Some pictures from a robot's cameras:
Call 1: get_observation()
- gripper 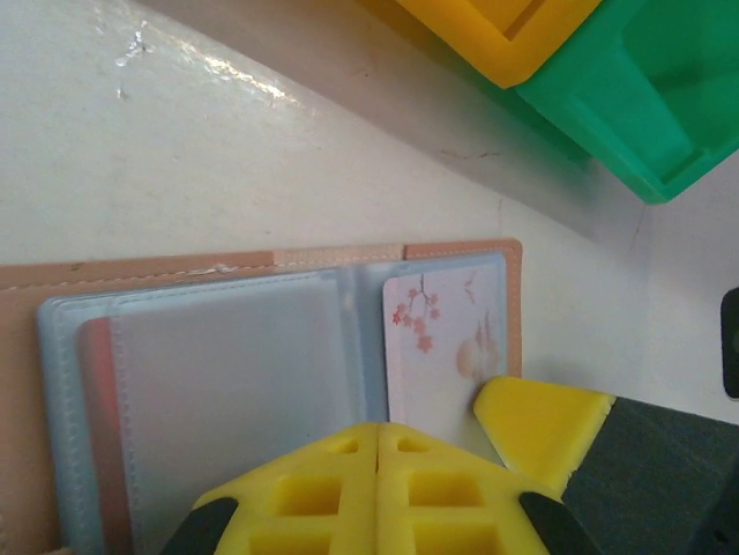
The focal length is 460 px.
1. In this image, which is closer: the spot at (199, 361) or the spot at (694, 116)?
the spot at (199, 361)
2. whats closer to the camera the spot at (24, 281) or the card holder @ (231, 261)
the spot at (24, 281)
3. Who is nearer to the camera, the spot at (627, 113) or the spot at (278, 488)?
the spot at (278, 488)
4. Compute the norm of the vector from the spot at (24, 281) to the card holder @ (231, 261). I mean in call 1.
3.9 centimetres
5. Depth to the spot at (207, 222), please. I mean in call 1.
10.3 centimetres
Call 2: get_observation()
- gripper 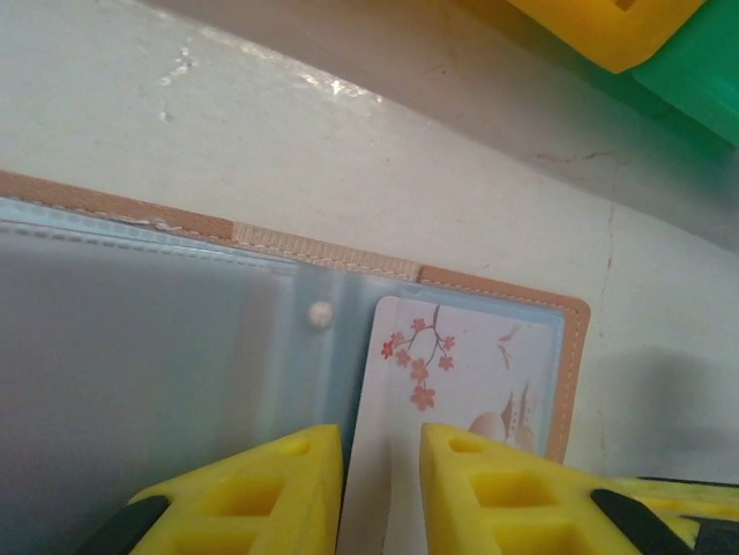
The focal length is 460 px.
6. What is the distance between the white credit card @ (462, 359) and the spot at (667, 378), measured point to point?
9.6 centimetres
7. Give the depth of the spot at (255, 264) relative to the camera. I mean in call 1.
10.9 centimetres
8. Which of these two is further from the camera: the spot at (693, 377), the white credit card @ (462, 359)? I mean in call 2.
the spot at (693, 377)
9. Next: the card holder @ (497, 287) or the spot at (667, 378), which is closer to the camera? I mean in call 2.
the card holder @ (497, 287)
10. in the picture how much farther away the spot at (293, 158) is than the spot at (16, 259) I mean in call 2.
2.3 centimetres
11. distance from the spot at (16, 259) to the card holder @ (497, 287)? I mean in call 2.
10.4 centimetres
